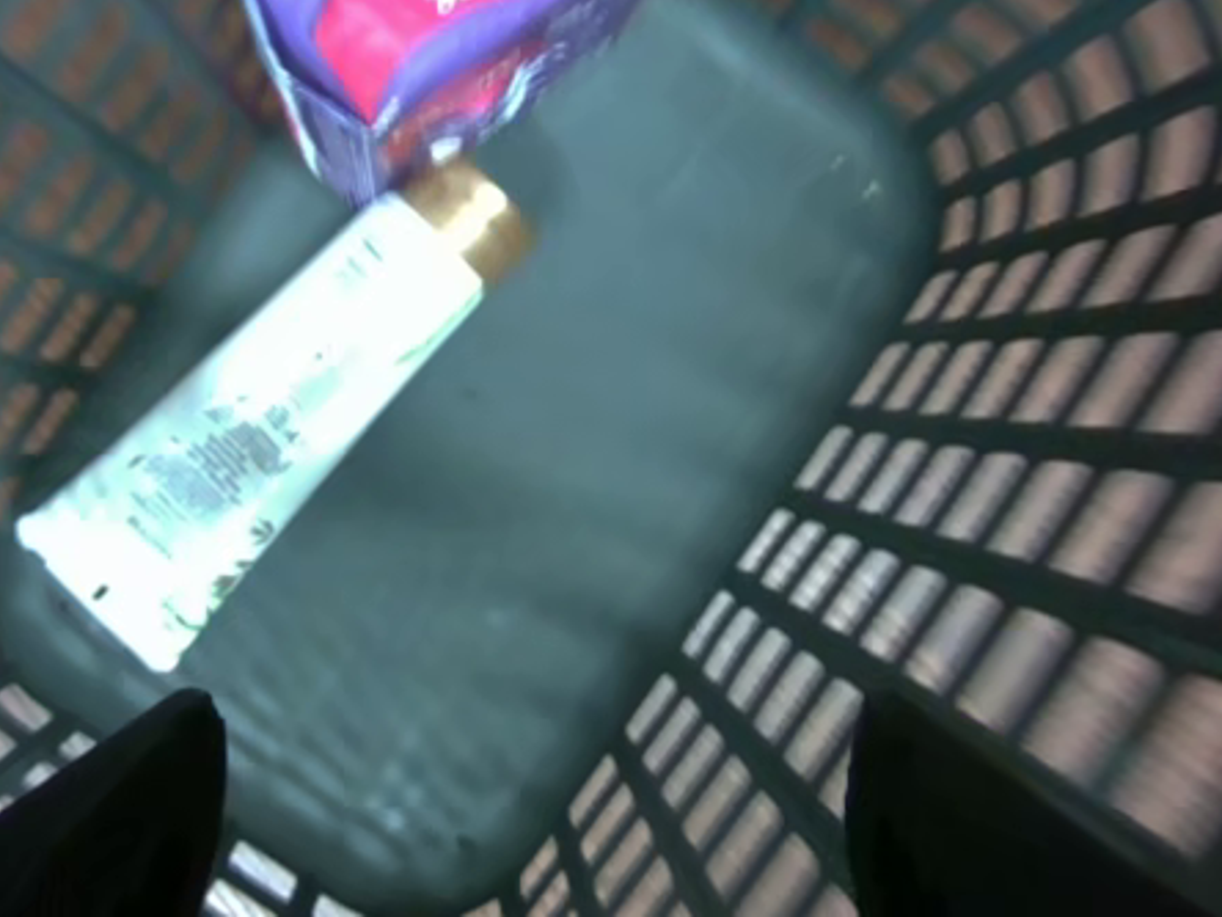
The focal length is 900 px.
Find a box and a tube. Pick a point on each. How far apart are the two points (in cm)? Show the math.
Box: pixel (452, 6), depth ≈ 21.5 cm
Tube: pixel (260, 408), depth ≈ 29.9 cm
Gap across the image ≈ 11.9 cm
Depth gap = 29.9 − 21.5 = 8.4 cm
Straight-line distance = √(gap across the image² + depth gap²) = √(11.9² + 8.4²) = 14.6 cm
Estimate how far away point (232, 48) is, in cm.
27.1
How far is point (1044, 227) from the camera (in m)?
0.278
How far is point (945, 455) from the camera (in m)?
0.255
